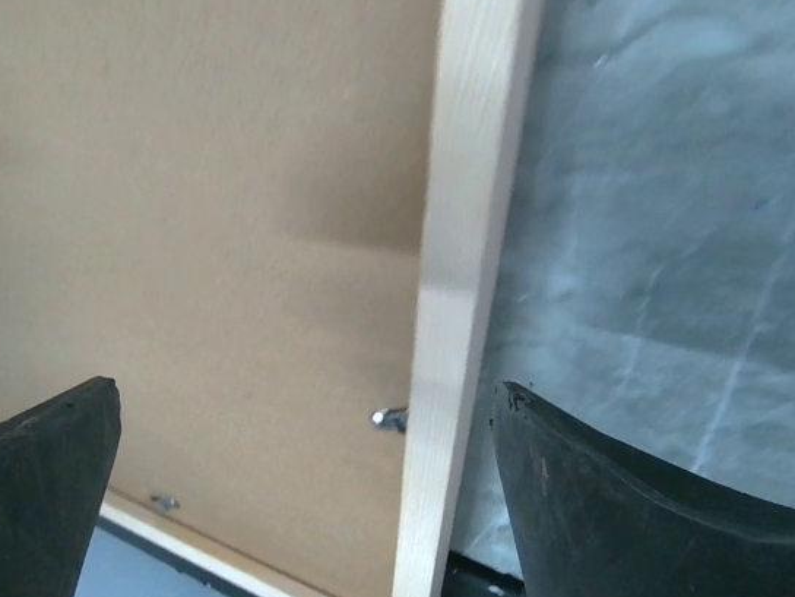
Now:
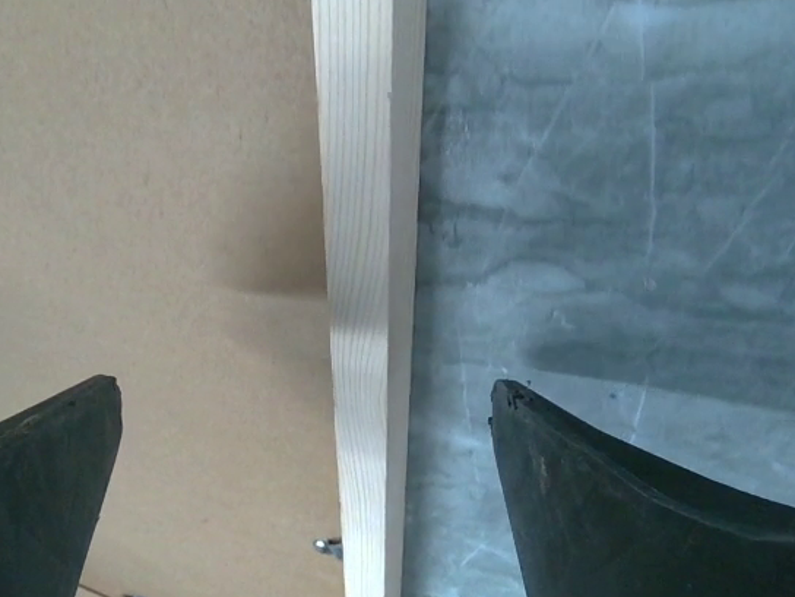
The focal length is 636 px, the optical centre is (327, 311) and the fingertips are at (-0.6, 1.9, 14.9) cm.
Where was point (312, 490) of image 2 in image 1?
[375, 348]
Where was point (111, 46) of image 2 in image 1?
out of view
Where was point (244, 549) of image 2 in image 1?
[289, 430]
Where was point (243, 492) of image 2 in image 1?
[295, 355]
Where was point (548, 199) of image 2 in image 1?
out of view
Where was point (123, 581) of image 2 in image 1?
[151, 477]
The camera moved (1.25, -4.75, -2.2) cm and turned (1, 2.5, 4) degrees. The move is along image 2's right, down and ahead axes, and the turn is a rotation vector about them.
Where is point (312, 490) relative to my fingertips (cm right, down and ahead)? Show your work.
Same point in image 1: (375, 348)
Lens distortion: small
Corrected for the turn = (375, 348) rotated by (-1, -2.5, -4) degrees = (350, 357)
Parallax in y = 357 − 490 = -133 px
Pixels from centre = 357 − 311 = 46 px
Depth = (focal length × move down − pixels from centre × move ahead) / parallax = (636 × (-4.75) − 46 × (-2.2)) / (-133) = (-3021 − (-101.2)) / (-133) = -2919.8 / (-133) = 22.0 cm
Right of the camera = (x − centre x) × depth / focal length = (312 − 327) × 22.0 / 636 = -0.5 cm
Down from the camera = (y − centre y) × depth / focal length = (490 − 311) × 22.0 / 636 = 6.2 cm
From the fingertips = (right, down, depth) − fingertips = (-0.5, 6.2, 22.0) − (-0.6, 1.9, 14.9) = (0.1, 4.3, 7.1) cm
Would the fingertips close on that exact spot? no
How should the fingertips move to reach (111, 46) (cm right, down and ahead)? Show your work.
Same point in image 1: out of view, so can't triangulate
Depth ≈ 14.8 cm
Right of the camera = (x − centre x) × depth / focal length = (111 − 327) × 14.8 / 636 = -5.0 cm
Down from the camera = (y − centre y) × depth / focal length = (46 − 311) × 14.8 / 636 = -6.2 cm
From the fingertips = (right, down, depth) − fingertips = (-5.0, -6.2, 14.8) − (-0.6, 1.9, 14.9) = (-4.4, -8.1, -0.1) cm
Would the fingertips close on that exact spot? no
